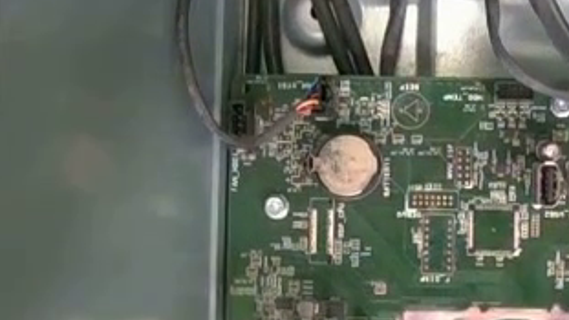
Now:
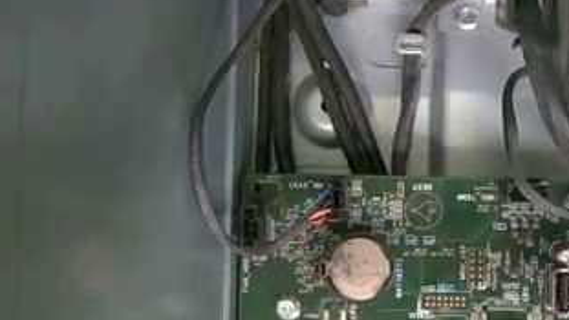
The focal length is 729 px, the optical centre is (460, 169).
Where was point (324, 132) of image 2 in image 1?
[314, 40]
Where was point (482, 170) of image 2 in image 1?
[469, 73]
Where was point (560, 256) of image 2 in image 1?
[546, 151]
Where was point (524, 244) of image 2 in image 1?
[510, 143]
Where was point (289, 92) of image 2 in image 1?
[279, 0]
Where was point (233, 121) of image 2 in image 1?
[222, 19]
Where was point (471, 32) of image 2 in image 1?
out of view
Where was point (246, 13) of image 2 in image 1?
out of view
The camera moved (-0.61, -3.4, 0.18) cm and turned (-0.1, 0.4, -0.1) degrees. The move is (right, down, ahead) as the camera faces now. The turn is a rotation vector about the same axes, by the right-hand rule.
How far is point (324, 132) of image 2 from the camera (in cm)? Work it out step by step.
In image 1: (314, 40)
Lens distortion: small
Without the rotation = (314, 40) rotated by (0.1, -0.4, 0.1) degrees = (309, 38)
Shift in y = 38 - 132 = -94 px
Pixels from centre = 38 - 169 = -131 px
Depth = (focal length * move down - pixels from centre * move ahead) / shift = (729 * (-3.4) - (-131) * 0.18) / (-94) = (-2478.6 - (-23.58)) / (-94) = -2455.02 / (-94) = 26.1 cm
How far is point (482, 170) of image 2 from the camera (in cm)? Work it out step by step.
In image 1: (469, 73)
Lens distortion: small
Without the rotation = (469, 73) rotated by (0.1, -0.4, 0.1) degrees = (464, 72)
Shift in y = 72 - 170 = -98 px
Pixels from centre = 72 - 169 = -97 px
Depth = (focal length * move down - pixels from centre * move ahead) / shift = (729 * (-3.4) - (-97) * 0.18) / (-98) = (-2478.6 - (-17.46)) / (-98) = -2461.14 / (-98) = 25.1 cm
